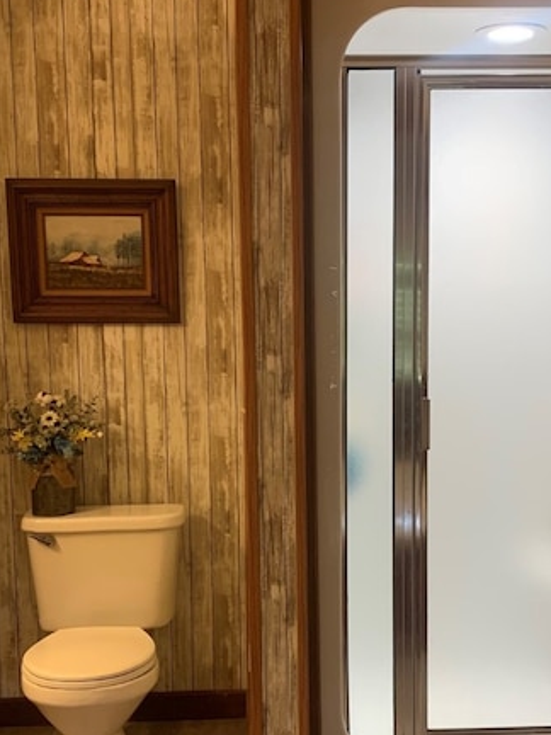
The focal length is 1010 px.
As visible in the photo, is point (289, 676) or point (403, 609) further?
point (403, 609)

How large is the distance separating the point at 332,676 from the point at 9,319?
162 centimetres

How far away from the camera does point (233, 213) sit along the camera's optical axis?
11.0 feet

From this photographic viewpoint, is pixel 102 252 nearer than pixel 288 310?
No

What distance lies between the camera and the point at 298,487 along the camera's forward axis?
2368 mm

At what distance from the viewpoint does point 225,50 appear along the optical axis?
3.31 metres

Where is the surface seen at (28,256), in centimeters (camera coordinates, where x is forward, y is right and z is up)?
(333, -80, 35)

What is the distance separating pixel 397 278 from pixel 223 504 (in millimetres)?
1067

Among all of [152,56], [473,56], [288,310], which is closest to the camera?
[288,310]

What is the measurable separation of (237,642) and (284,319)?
1.55 metres

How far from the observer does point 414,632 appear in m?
2.88

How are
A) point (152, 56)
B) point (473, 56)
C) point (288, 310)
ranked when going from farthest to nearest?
point (152, 56) → point (473, 56) → point (288, 310)

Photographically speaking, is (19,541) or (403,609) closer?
(403,609)

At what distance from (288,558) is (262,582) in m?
0.08

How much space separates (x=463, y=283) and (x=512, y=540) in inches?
29.9

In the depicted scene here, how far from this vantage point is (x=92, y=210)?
3334mm

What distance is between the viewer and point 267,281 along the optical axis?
2.33 meters

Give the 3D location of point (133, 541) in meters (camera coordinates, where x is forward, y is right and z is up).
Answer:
(3.16, -0.45, -0.55)

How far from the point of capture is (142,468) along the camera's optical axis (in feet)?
11.2

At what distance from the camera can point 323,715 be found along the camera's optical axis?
2548 millimetres

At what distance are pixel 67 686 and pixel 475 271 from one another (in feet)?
5.28

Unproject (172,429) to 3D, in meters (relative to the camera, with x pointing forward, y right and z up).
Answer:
(3.40, -0.35, -0.21)

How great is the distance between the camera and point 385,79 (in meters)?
2.83
